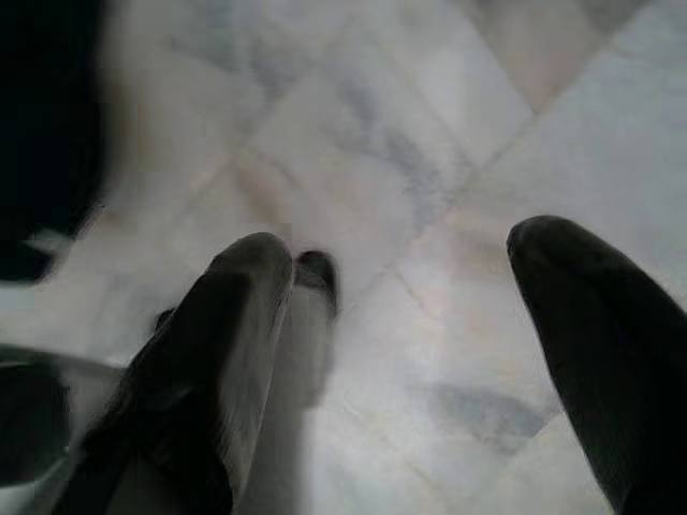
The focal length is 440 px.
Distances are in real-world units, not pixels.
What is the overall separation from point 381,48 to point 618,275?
61.5cm

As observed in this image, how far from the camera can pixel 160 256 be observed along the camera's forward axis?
644 millimetres

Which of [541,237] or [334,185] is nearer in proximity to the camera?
[541,237]

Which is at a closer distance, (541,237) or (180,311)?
(180,311)

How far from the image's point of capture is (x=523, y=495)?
2.100 ft

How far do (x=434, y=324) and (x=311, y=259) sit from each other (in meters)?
0.20

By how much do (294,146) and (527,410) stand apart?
508 mm

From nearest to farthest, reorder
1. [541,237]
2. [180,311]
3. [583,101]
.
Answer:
[180,311], [541,237], [583,101]

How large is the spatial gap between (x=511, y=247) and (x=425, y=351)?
1.802 feet

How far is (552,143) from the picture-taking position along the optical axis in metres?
0.61

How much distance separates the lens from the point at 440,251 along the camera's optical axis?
2.042 ft

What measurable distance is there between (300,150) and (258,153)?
6.1 cm

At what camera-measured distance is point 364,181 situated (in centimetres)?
62.2

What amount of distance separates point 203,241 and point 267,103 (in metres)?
0.22

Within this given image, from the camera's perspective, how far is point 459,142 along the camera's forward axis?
0.62 meters

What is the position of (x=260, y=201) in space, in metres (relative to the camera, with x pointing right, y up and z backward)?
(-0.120, 0.073, -0.630)

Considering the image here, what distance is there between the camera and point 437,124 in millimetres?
616

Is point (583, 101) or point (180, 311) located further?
point (583, 101)

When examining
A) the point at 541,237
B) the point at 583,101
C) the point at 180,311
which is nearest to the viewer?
the point at 180,311

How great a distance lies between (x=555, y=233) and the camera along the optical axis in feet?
0.29

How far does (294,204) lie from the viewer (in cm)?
62.7

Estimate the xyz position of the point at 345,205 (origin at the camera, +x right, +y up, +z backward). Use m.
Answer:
(0.002, 0.066, -0.624)

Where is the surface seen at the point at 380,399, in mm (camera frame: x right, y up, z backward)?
(54, -216, -638)
